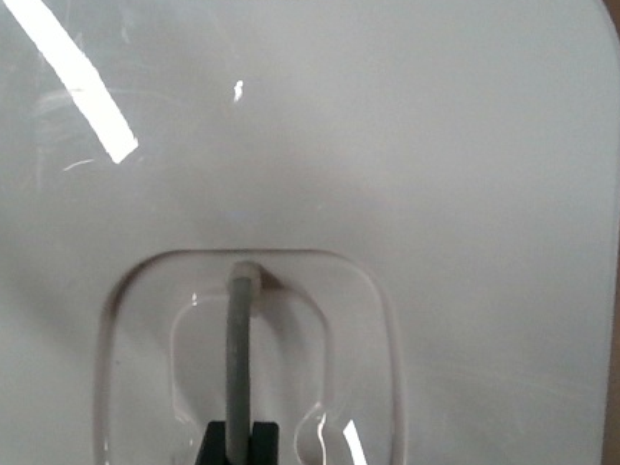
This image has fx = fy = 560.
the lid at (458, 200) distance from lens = 0.17m
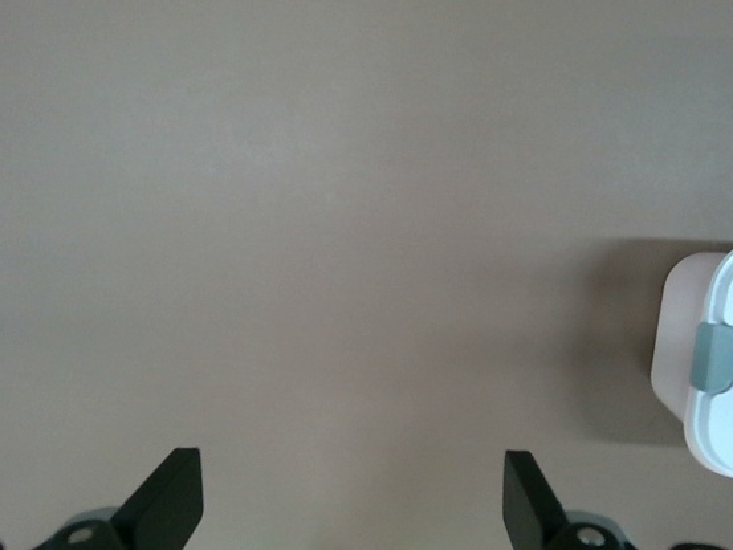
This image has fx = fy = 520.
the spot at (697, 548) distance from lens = 0.09m
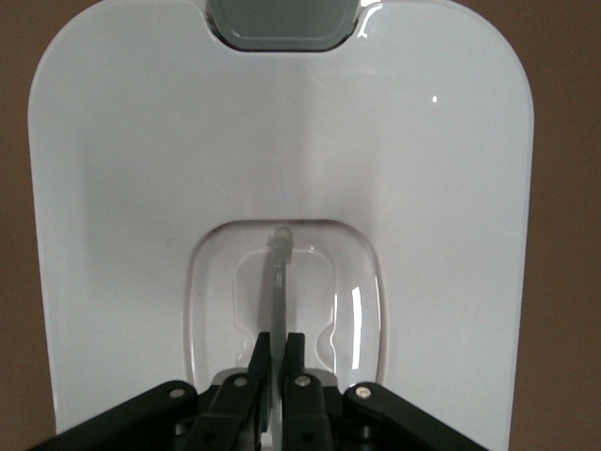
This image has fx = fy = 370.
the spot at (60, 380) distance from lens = 0.19m
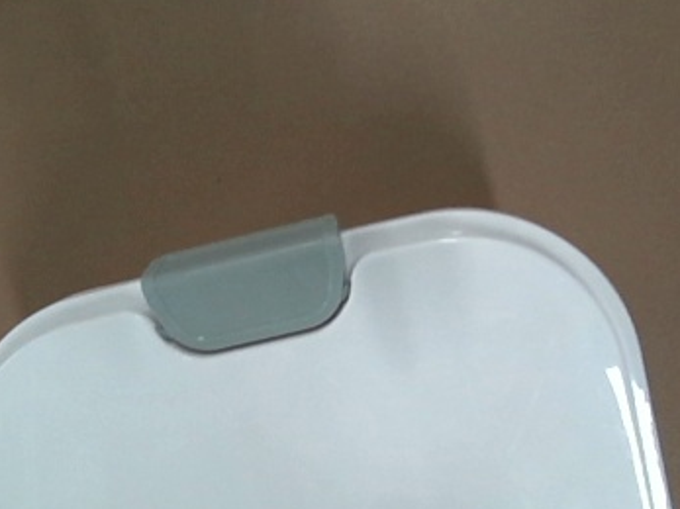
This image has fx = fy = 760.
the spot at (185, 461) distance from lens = 0.25m
